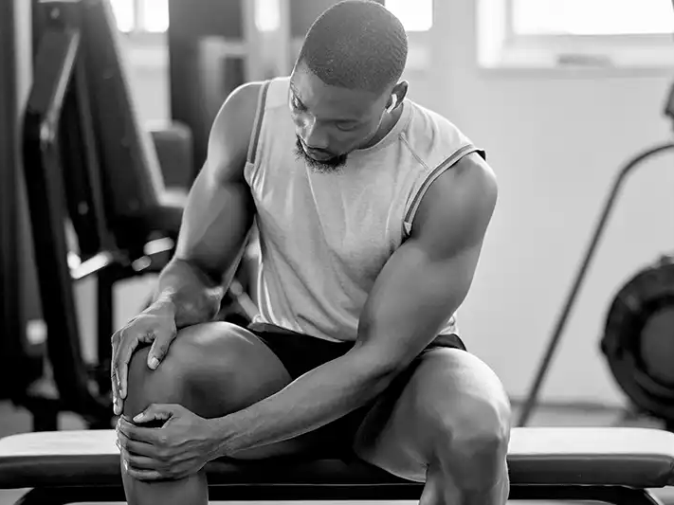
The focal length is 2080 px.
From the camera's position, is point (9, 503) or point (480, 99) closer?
point (9, 503)

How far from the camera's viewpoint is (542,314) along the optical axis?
675 centimetres

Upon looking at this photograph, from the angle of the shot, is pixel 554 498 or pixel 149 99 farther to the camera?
pixel 149 99

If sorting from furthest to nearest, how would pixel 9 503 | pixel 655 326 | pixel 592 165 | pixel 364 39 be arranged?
pixel 592 165 → pixel 655 326 → pixel 9 503 → pixel 364 39

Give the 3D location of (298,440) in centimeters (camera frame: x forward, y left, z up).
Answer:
(291, 5, -26)

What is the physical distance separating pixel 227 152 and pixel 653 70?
3748mm

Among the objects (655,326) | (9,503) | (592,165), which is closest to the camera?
(9,503)

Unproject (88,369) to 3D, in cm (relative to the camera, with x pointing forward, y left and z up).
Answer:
(530, 63, -30)

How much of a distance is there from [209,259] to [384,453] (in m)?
0.41

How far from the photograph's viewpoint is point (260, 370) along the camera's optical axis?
2798mm

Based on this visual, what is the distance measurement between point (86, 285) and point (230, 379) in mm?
5094

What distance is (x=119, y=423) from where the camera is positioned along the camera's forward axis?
258 cm

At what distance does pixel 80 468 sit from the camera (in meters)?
2.95

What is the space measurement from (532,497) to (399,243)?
0.43 meters

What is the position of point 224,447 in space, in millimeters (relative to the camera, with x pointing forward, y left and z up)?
(2560, 139, -241)

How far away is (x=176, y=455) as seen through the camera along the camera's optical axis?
8.17 feet

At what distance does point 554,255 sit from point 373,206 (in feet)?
12.8

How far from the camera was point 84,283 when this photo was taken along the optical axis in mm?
7783

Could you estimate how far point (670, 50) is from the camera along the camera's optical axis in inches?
265

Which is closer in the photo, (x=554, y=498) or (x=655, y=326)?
(x=554, y=498)

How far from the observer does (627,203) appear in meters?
6.56

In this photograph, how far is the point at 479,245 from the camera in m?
2.82

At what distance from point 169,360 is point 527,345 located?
4.26 metres
